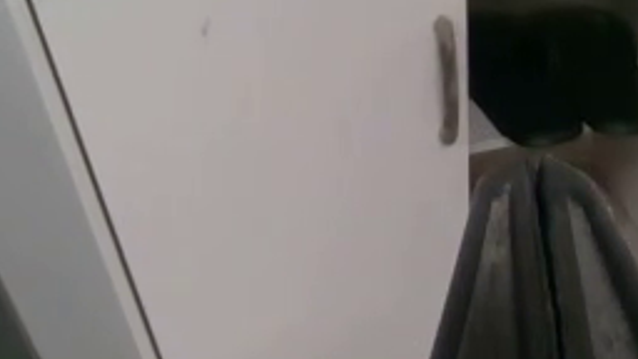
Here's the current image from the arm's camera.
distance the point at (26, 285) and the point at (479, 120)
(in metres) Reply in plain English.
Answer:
The estimated distance from the point at (479, 120) to the point at (26, 285) is 0.513 meters.
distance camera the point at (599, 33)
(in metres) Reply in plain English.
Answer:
From where the picture was taken, the point at (599, 33) is about 0.728 meters away.
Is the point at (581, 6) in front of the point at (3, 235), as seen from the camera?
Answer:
yes
